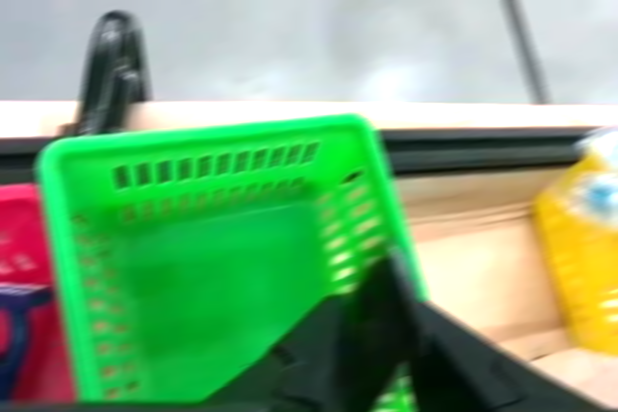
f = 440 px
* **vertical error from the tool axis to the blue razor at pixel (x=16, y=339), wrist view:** down: 1.1 inches
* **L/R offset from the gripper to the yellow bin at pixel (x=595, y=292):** right: 4.9 inches
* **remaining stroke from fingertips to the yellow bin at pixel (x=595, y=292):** 4.1 inches
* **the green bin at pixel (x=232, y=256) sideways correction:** left: 2.2 inches
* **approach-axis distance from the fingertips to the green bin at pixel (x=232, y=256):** 3.3 inches
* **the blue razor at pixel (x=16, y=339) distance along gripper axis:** 1.4 inches
